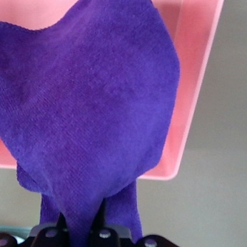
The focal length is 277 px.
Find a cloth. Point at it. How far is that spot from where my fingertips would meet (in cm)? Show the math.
Where the fingertips would meet: at (86, 213), depth ≈ 16.4 cm
Cloth: at (82, 119), depth ≈ 14.9 cm
Ahead = object depth - fingertip depth = 14.9 - 16.4 = -1.5 cm
Right of the fingertips ≈ -0.1 cm
Down from the fingertips ≈ -5.6 cm
Total distance = √(ahead² + right² + down²) = √((-1.5)² + (-0.1)² + (-5.6)²) = 5.8 cm
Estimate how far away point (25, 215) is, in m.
0.54
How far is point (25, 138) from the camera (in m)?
0.15
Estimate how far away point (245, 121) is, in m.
0.40
